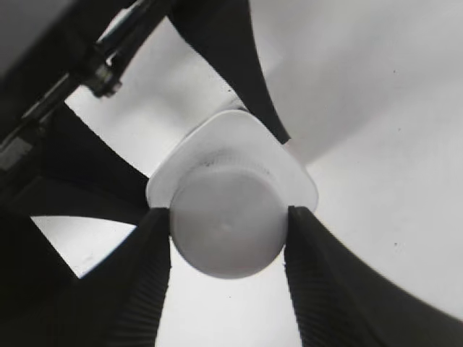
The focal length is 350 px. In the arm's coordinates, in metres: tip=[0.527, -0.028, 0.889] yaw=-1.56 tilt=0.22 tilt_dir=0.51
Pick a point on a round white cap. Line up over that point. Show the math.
Round white cap: pixel (226, 223)
Spot straight below the gripper: (229, 234)
Offset right in the picture ≈ -0.001 m
Offset up in the picture ≈ 0.006 m
Picture right, in the arm's axes = (cos(yaw), sin(yaw)) = (cos(-1.56), sin(-1.56)) = (0.011, -1.000)
Picture up, in the arm's axes = (-sin(yaw), cos(yaw)) = (1.000, 0.011)
Move = offset right × picture right + offset up × picture up = -0.001 × (0.011, -1.000) + 0.006 × (1.000, 0.011) = (0.006, 0.001) m
Target = tip + move = (0.527, -0.028) + (0.006, 0.001) = (0.533, -0.027) m
Distance to move = √(0.006² + 0.001²) = 0.006 m
Already lined up (within 0.02 m)? 0.006 < 0.02, so yes
